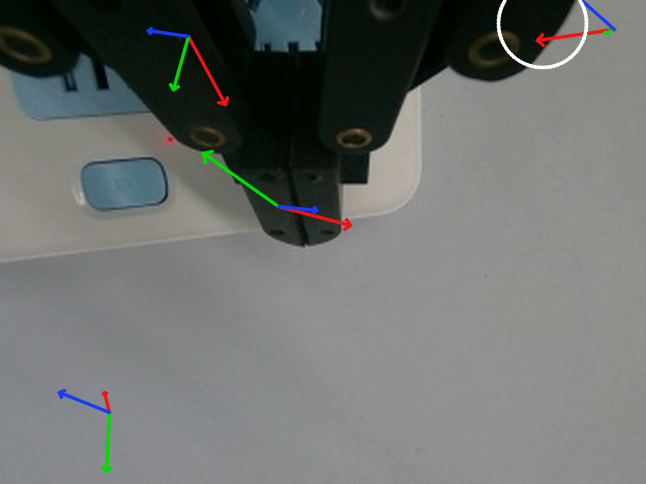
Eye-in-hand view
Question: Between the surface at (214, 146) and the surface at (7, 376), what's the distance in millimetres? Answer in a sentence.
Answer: The distance separating the surface at (214, 146) and the surface at (7, 376) is roughly 119 mm.

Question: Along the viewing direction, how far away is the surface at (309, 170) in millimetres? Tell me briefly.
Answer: The depth of the surface at (309, 170) is 75 mm.

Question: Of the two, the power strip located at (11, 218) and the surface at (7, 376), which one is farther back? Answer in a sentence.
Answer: Ranking the power strip located at (11, 218) and the surface at (7, 376) by depth, the farther comes out as the surface at (7, 376).

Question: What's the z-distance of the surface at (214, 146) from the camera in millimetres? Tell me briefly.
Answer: The surface at (214, 146) is at a depth of 73 mm.

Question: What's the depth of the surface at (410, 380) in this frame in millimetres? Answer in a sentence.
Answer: Measured from the camera, the surface at (410, 380) is 169 mm away.

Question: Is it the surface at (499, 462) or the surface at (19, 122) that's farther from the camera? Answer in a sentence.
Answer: Depth comparison of the surface at (499, 462) and the surface at (19, 122): the farther is the surface at (499, 462).

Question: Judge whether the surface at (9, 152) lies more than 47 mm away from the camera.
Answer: yes

